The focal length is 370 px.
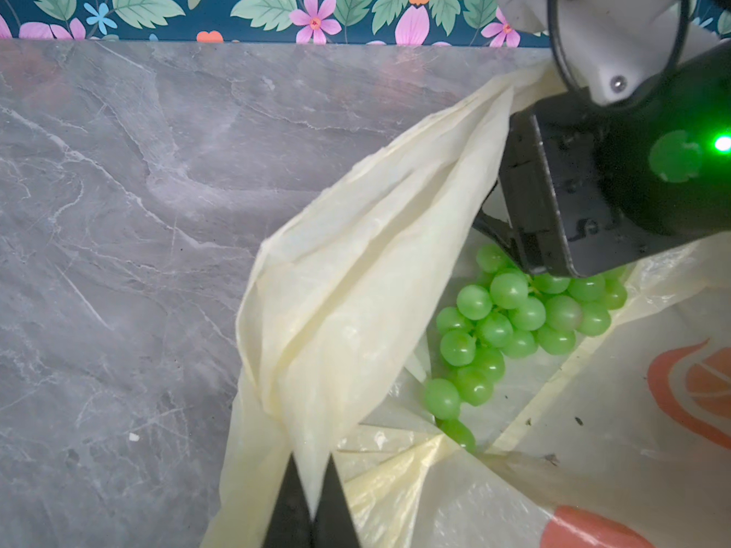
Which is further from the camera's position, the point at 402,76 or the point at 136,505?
the point at 402,76

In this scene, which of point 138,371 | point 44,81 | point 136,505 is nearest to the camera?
point 136,505

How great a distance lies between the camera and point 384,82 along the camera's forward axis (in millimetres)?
397

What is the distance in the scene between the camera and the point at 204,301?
231mm

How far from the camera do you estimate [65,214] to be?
0.810 ft

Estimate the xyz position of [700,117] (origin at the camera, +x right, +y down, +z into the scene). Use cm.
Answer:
(9.4, -4.2, 11.8)

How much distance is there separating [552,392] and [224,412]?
0.19 metres

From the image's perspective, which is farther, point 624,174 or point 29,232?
point 29,232

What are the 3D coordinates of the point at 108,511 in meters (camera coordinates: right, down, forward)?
(-0.126, 0.109, 0.168)

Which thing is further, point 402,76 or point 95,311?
point 402,76

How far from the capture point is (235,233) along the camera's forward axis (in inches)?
10.36

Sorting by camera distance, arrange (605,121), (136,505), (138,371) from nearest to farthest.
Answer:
(605,121)
(136,505)
(138,371)

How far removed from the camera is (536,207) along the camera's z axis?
163 millimetres

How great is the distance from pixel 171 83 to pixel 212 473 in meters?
0.34

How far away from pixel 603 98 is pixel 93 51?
47.4 cm

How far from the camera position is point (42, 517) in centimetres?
16.1

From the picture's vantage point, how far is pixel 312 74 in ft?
1.27

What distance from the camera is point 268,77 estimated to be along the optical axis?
37.3cm

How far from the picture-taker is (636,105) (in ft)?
0.42

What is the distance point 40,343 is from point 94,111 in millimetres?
222

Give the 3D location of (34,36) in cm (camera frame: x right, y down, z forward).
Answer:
(-39.2, -26.5, 37.5)

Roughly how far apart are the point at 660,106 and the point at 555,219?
0.04 meters

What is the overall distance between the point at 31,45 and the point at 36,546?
0.46 meters
